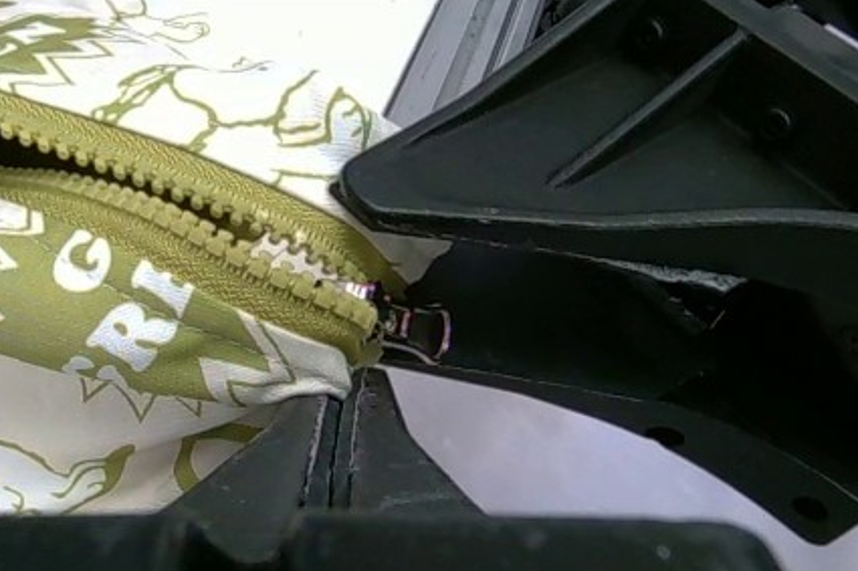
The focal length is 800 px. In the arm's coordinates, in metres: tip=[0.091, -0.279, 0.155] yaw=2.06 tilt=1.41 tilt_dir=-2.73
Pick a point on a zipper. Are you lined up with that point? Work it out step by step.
Zipper: pixel (184, 212)
Spot straight below the gripper: (350, 385)
Offset right in the image ≈ -0.038 m
Offset up in the image ≈ 0.017 m
Image right, in the arm's axes = (cos(yaw), sin(yaw)) = (cos(2.06), sin(2.06)) = (-0.470, 0.883)
Image up, in the arm's axes = (-sin(yaw), cos(yaw)) = (-0.883, -0.470)
Move = offset right · image right + offset up · image up = -0.038 · (-0.470, 0.883) + 0.017 · (-0.883, -0.470) = (0.003, -0.042) m
New position = tip + move = (0.091, -0.279) + (0.003, -0.042) = (0.094, -0.321) m
Distance to move = √(0.003² + (-0.042)²) = 0.042 m
Lined up (within 0.02 m)? 0.042 ≥ 0.02, so no
